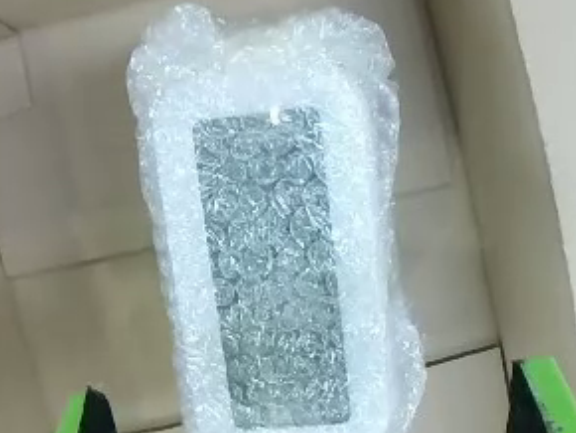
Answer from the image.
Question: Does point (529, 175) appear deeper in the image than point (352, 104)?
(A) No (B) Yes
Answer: (B)

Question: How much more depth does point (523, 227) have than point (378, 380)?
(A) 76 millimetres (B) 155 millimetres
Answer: (A)

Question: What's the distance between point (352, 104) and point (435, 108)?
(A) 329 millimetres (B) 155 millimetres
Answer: (B)

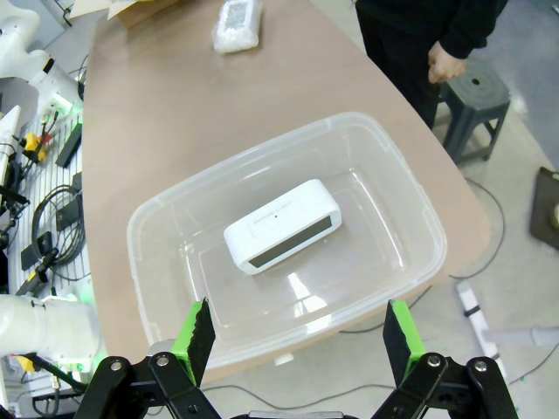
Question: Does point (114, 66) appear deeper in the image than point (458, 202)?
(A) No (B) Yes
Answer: (B)

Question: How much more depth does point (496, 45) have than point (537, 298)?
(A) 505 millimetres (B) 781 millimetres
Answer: (A)

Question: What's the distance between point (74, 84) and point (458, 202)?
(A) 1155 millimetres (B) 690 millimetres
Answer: (A)

